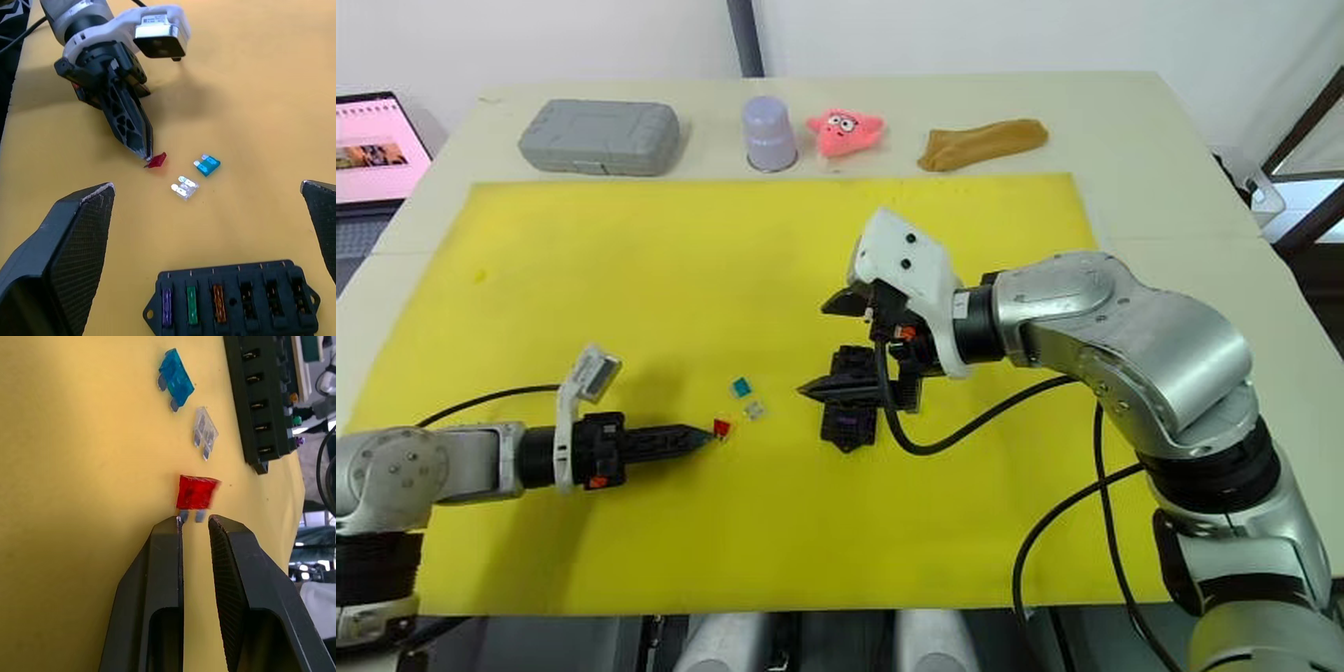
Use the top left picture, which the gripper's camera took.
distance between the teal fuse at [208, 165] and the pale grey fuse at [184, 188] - 0.029 m
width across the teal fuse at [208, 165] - 0.015 m
